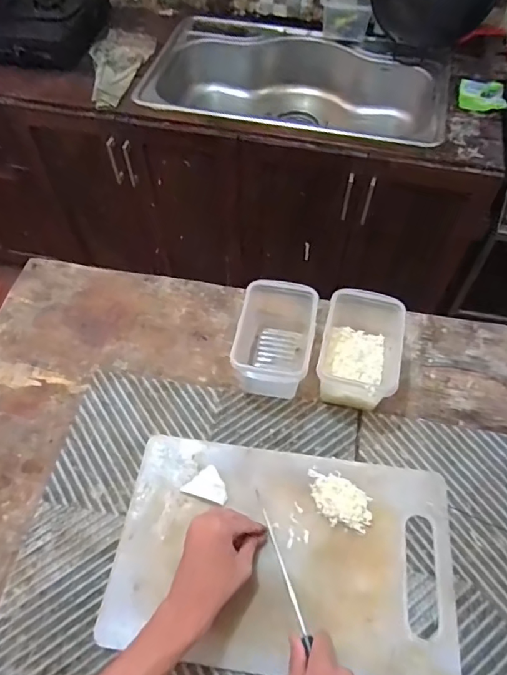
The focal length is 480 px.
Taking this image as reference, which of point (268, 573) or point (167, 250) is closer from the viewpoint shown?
point (268, 573)

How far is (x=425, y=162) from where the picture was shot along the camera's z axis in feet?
3.874

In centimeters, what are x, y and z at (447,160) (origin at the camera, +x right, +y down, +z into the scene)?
(46.9, -42.8, 116.3)

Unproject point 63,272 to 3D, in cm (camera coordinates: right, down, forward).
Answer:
(-33.4, -11.5, 84.5)

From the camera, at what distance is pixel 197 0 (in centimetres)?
153.1

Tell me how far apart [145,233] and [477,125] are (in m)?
1.056

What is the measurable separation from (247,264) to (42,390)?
97.9 cm

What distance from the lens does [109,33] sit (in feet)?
5.052

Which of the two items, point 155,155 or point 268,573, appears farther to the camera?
point 155,155

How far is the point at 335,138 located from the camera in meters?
1.203

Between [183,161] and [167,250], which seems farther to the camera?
[167,250]

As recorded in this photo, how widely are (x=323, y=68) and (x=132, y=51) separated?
59.0 centimetres

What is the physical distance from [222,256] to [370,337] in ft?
3.194

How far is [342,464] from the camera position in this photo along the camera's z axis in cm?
63.1

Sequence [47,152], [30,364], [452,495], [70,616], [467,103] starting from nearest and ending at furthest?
[70,616]
[452,495]
[30,364]
[467,103]
[47,152]

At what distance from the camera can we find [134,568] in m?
0.575

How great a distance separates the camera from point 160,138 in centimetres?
133.5

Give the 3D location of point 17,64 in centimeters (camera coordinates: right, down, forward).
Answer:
(-73.7, -85.2, 149.9)

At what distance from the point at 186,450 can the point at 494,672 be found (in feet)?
1.394

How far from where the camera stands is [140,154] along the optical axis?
137.4 centimetres

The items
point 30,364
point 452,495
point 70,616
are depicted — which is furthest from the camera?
point 30,364

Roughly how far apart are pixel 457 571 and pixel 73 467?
1.641ft

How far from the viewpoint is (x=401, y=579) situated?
0.564m
